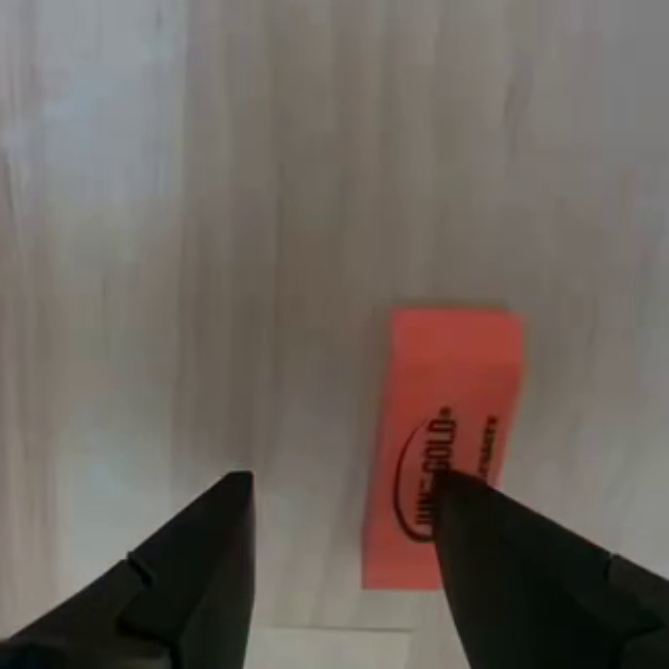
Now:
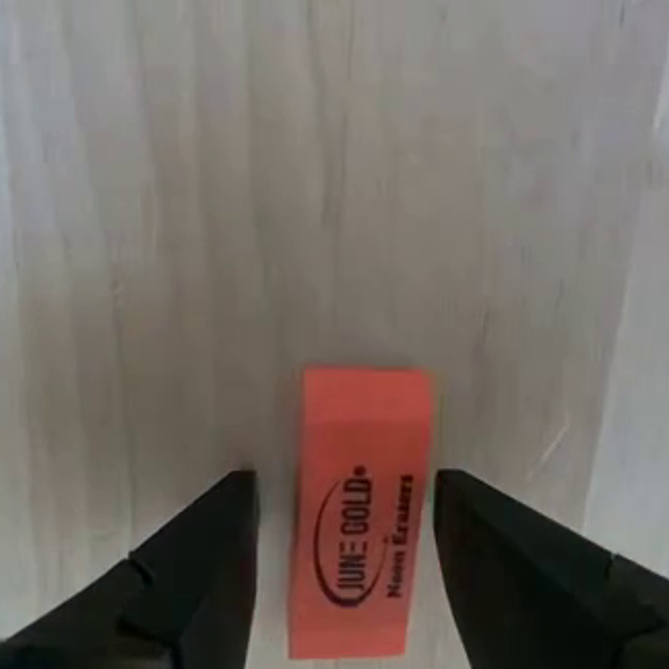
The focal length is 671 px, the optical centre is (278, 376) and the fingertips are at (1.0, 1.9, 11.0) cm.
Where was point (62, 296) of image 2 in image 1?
[226, 186]
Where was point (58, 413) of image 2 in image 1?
[209, 306]
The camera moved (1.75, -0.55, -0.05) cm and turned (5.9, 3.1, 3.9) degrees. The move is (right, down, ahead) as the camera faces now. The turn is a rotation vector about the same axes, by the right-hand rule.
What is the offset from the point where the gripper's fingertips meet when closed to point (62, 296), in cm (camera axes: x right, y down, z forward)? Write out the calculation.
Match in image 1: (226, 186)
Lens distortion: small
With the camera's turn undone = (226, 186) rotated by (-5.9, -3.1, -3.9) degrees = (181, 263)
Shift in x = 181 − 62 = 119 px
Pixels from centre = 181 − 278 = -97 px
Depth = (focal length × move right − pixels from centre × move ahead) ÷ shift = (671 × 1.75 − (-97) × (-0.05)) ÷ 119 = (1174.25 − 4.85) ÷ 119 = 1169.4 ÷ 119 = 9.8 cm
Right of the camera = (x − centre x) × depth ÷ focal length = (62 − 278) × 9.8 ÷ 671 = -3.2 cm
Down from the camera = (y − centre y) × depth ÷ focal length = (296 − 376) × 9.8 ÷ 671 = -1.2 cm
Offset = (right, down, depth) − fingertips = (-3.2, -1.2, 9.8) − (1.0, 1.9, 11.0) = (-4.2, -3.1, -1.2) cm
Between the fingers? no
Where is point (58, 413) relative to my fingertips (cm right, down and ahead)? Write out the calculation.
Match in image 1: (209, 306)
Lens distortion: small
With the camera's turn undone = (209, 306) rotated by (-5.9, -3.1, -3.9) degrees = (170, 381)
Shift in x = 170 − 58 = 112 px
Pixels from centre = 170 − 278 = -108 px
Depth = (focal length × move right − pixels from centre × move ahead) ÷ shift = (671 × 1.75 − (-108) × (-0.05)) ÷ 112 = (1174.25 − 5.4) ÷ 112 = 1168.85 ÷ 112 = 10.4 cm
Right of the camera = (x − centre x) × depth ÷ focal length = (58 − 278) × 10.4 ÷ 671 = -3.4 cm
Down from the camera = (y − centre y) × depth ÷ focal length = (413 − 376) × 10.4 ÷ 671 = 0.6 cm
Offset = (right, down, depth) − fingertips = (-3.4, 0.6, 10.4) − (1.0, 1.9, 11.0) = (-4.4, -1.3, -0.6) cm
Between the fingers? maybe
